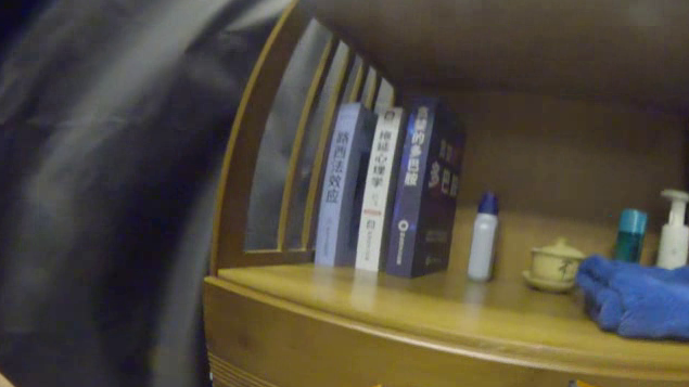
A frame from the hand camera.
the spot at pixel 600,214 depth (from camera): 449 millimeters
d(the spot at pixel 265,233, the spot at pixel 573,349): 654 millimeters
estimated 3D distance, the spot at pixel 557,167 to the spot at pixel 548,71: 187 millimeters
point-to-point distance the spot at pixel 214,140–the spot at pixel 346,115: 368 millimeters
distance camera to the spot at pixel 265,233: 745 millimeters
